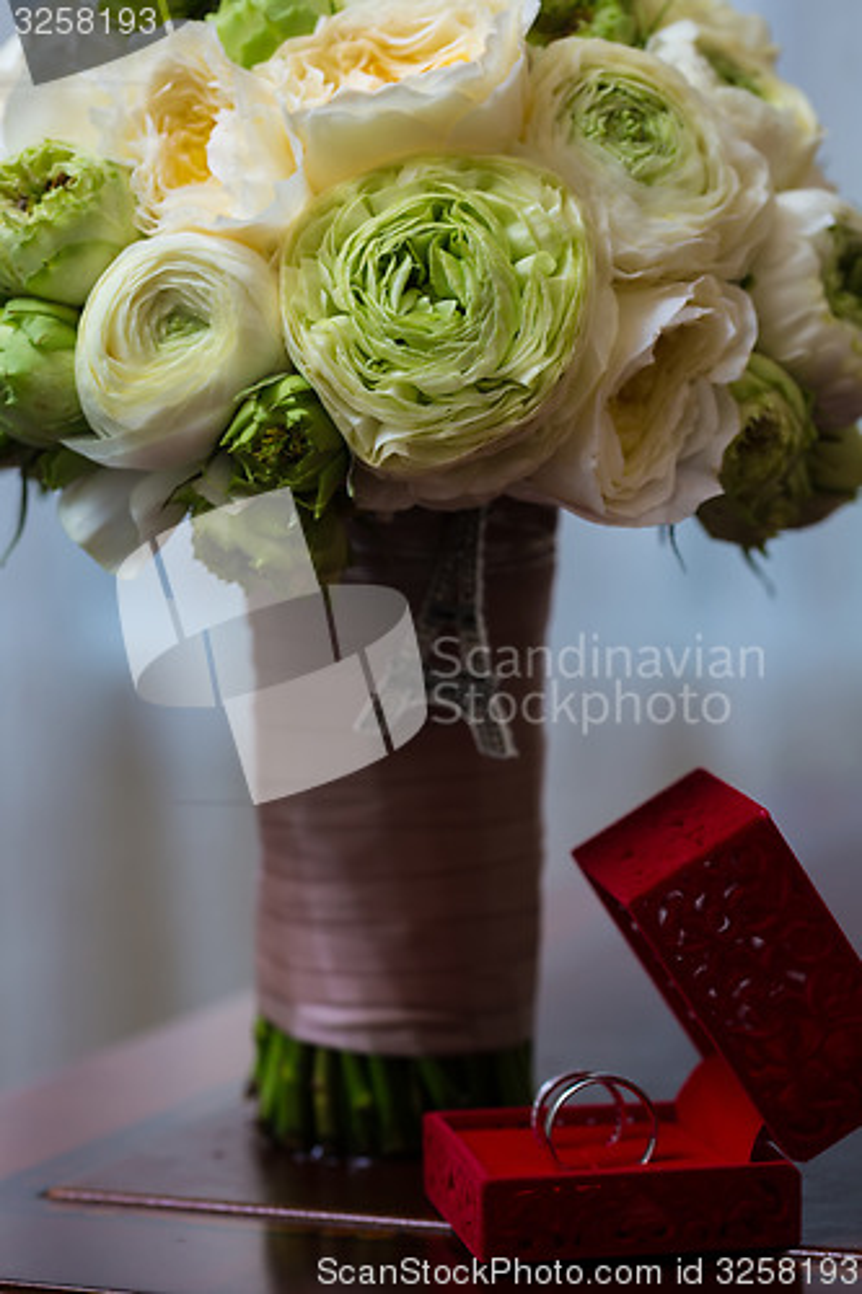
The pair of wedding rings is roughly 25 millimeters across.
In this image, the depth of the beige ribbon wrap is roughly 579 millimeters.
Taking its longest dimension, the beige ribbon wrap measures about 124 millimeters.
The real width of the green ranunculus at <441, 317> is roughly 63 millimeters.
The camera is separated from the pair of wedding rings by 534 millimeters.
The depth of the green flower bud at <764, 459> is 534 millimeters.
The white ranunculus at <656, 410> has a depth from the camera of 520 millimeters.
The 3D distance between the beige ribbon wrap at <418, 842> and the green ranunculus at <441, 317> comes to 138 millimeters.
